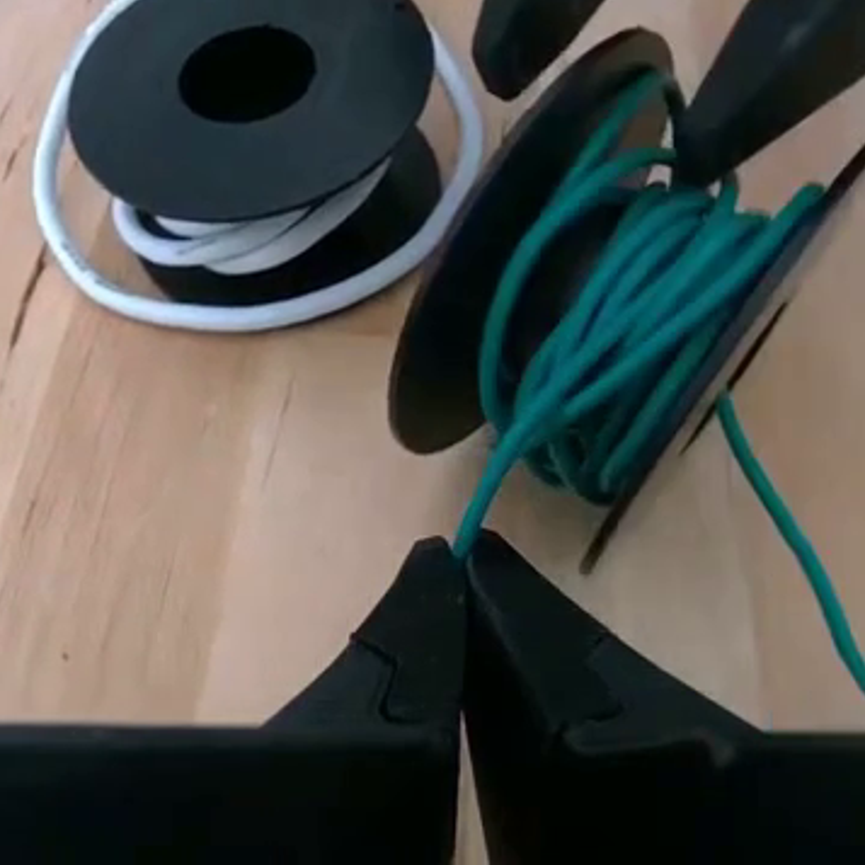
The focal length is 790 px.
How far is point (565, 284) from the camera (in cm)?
10.6
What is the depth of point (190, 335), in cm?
15.8
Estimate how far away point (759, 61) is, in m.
0.09
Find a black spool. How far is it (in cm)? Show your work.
Position in the image: (248, 100)
Edge pixels: (76, 149), (430, 149)
Span in the image = 430 - 76 = 354 px
Real span: about 7.1 cm
Depth = focal length * real span / span in the image = 790 * 7.1 / 354 = 15.8 cm
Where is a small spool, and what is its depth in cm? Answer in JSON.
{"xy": [437, 403], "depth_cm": 11.3}
